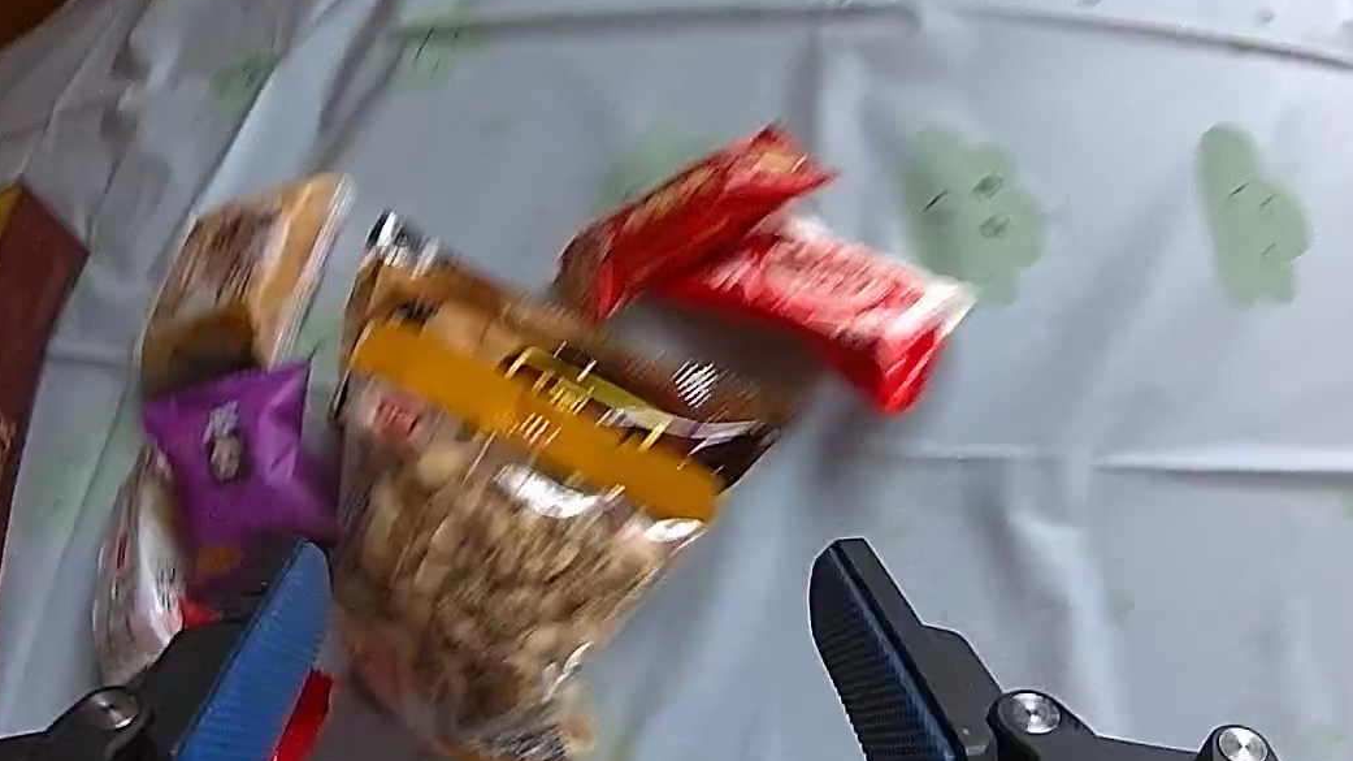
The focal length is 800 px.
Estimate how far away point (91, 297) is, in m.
0.313
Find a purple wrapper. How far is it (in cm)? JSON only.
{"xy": [244, 471], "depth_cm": 20.0}
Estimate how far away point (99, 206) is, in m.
0.354
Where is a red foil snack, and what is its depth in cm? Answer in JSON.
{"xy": [677, 225], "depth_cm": 21.0}
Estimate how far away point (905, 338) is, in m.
0.175
